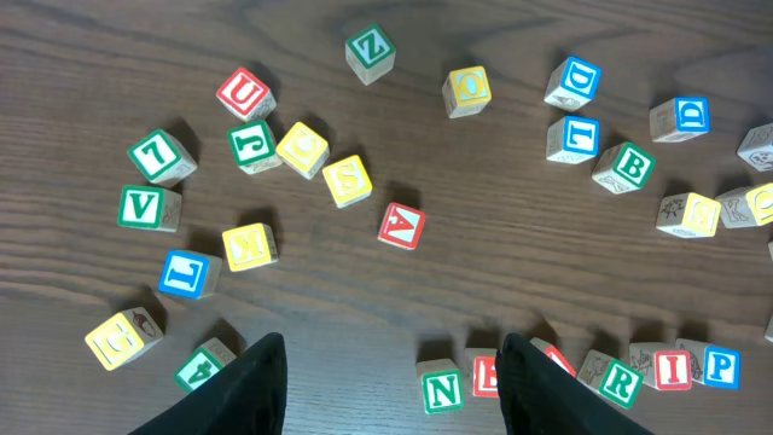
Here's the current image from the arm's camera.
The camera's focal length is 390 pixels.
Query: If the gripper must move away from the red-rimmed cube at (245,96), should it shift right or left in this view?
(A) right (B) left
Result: A
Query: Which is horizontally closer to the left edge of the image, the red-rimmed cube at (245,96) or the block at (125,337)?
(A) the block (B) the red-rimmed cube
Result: A
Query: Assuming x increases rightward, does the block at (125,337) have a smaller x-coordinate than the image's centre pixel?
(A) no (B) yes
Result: B
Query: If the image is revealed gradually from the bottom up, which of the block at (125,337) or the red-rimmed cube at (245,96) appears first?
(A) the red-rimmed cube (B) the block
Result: B
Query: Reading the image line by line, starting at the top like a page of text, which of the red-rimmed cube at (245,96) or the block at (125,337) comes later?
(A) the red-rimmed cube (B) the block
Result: B
